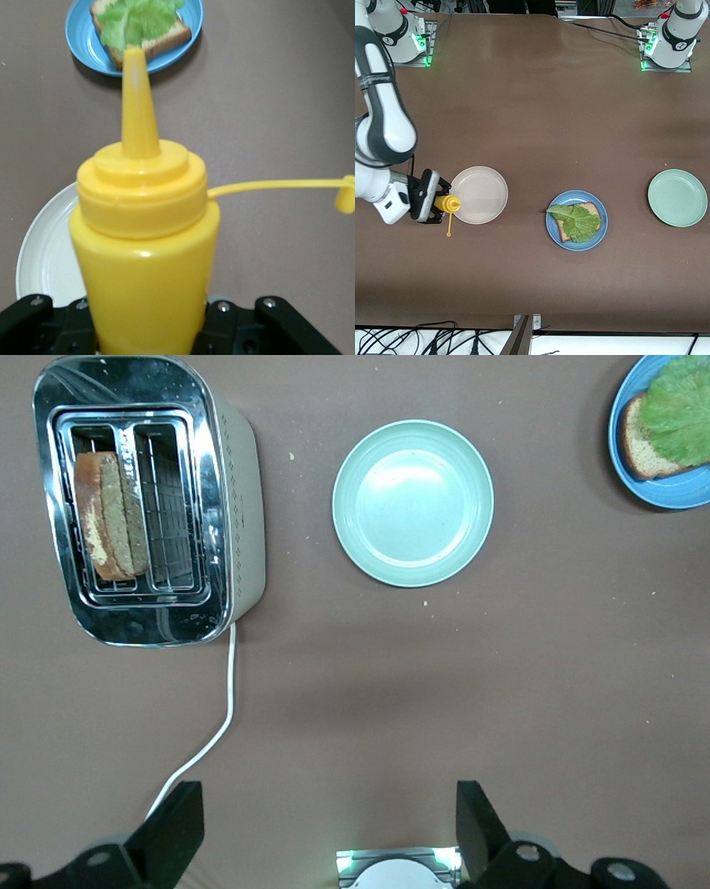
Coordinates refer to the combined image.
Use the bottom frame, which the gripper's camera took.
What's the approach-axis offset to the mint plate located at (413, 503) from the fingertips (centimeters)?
39.4 cm.
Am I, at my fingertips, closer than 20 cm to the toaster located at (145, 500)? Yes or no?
No.
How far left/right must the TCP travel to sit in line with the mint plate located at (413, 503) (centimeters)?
7.8 cm right.
